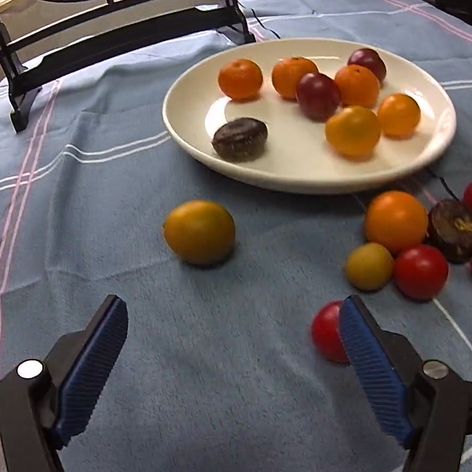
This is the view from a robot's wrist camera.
If the red tomato at x=327, y=330 stays put, which way does the yellow-orange fruit at x=200, y=232 go to reach it, right or left?
A. right B. left
A
Is the yellow-orange fruit at x=200, y=232 narrow enough for a parallel gripper with a 5.9 centimetres stroke?
A. Yes B. No
A
In the wrist camera image, does the white plate at x=433, y=148 need to be moved right or left to be at the red tomato at x=327, y=330?
A. right B. left
B
Relative to the photo, should the white plate at x=433, y=148 be pushed down or up so it arrives at the red tomato at x=327, y=330?
A. up B. down
B
Which direction in the image, down or up, should the yellow-orange fruit at x=200, y=232 be moved toward the red tomato at x=327, y=330?
A. down B. up
A
